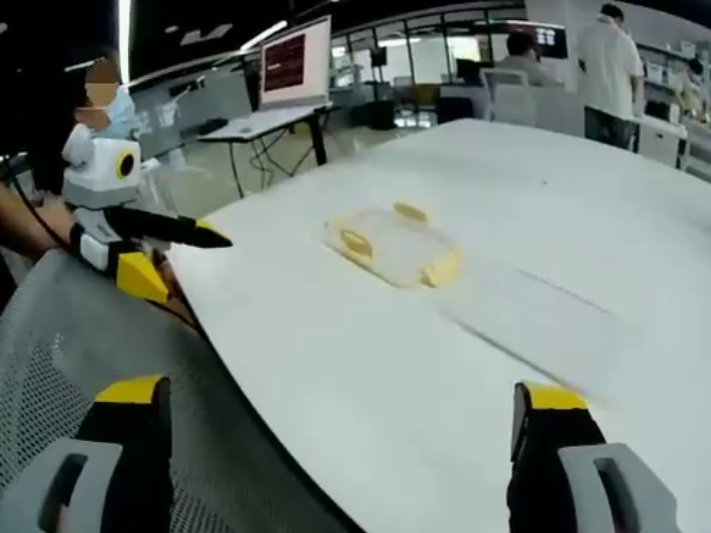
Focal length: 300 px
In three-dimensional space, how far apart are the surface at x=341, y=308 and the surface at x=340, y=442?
14.2 centimetres
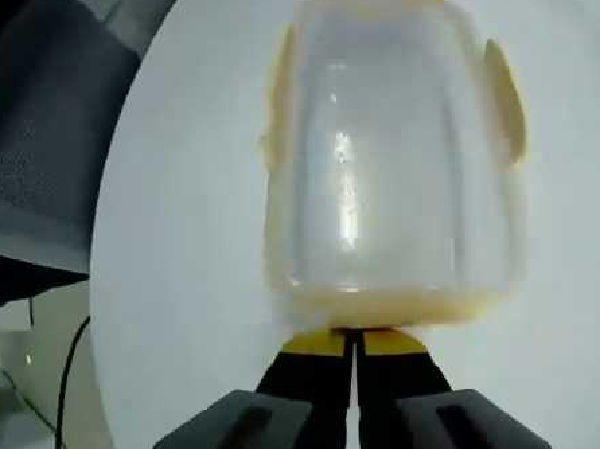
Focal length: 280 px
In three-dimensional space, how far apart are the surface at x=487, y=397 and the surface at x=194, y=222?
24.5 centimetres
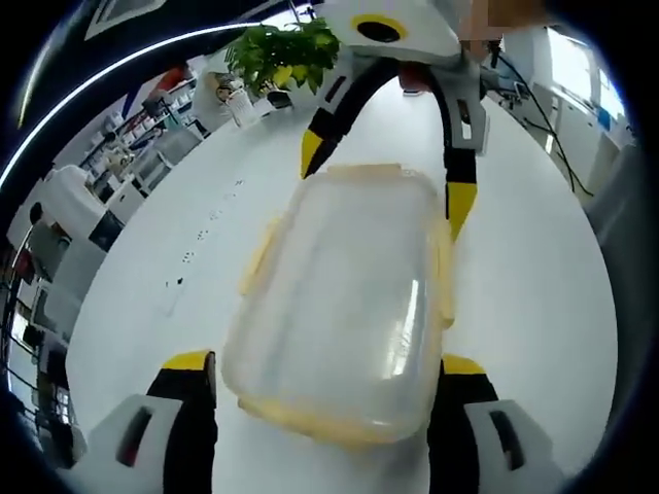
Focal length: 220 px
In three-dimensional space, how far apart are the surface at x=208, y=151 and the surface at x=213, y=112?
74.0 centimetres
